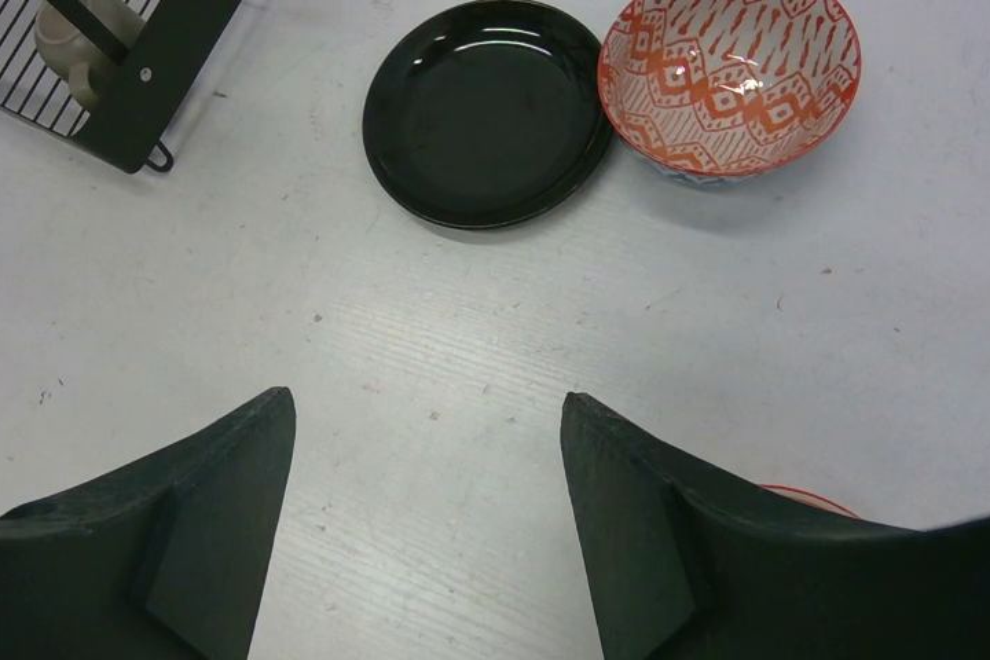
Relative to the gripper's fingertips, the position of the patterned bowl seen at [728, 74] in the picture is higher.
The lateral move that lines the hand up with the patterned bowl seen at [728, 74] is 6 in to the right.
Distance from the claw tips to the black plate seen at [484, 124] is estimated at 10 in.
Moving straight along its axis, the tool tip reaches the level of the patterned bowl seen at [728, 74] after 9 in.
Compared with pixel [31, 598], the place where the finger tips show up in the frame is higher.
